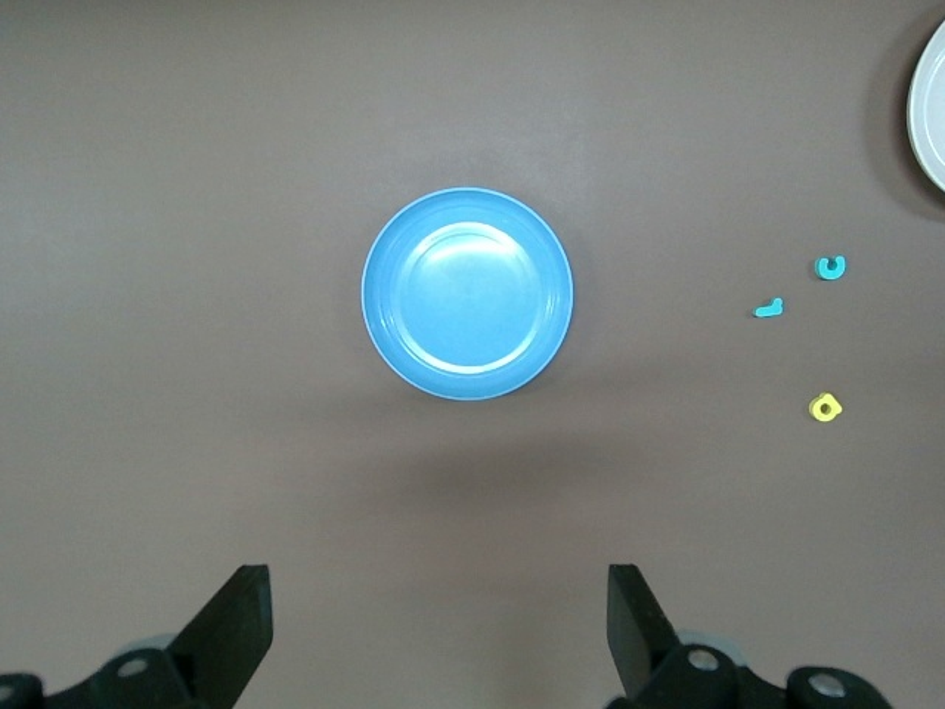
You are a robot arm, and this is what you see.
<question>What's the forward offset of the blue plate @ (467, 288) from the fingertips along the tool axis?</question>
<answer>Something like 39.5 centimeters.</answer>
<question>Vertical misalignment, gripper frame, to the blue plate: how much and which way?</question>
<answer>Around 9.7 centimeters up, I think.</answer>
